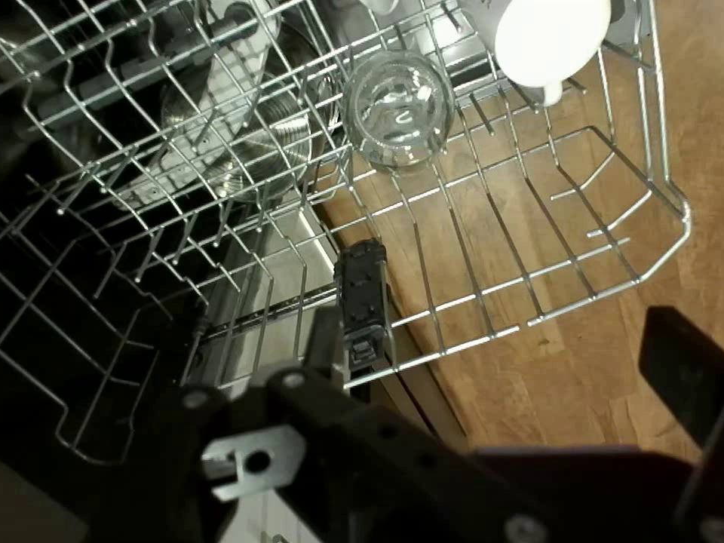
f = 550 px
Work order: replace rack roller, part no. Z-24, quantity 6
Which has the larger distance to the camera, the spot at <688, 429> or the spot at <543, 284>? -> spot at <543, 284>
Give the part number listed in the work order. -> The part number listed is Z-24.
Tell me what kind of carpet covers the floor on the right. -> The floor on the right isn't carpeted; it looks like wood.
depth from camera for the spot at <145, 72>
(Unit: centimetres) Digits only. -> 45.6
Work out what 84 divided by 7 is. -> 12
The white cup located at <551, 41> vs the spot at <91, 304>, which is nearer the lens? -> white cup located at <551, 41>
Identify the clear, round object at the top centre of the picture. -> A clear glass
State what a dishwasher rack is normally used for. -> Holding dishes during washing
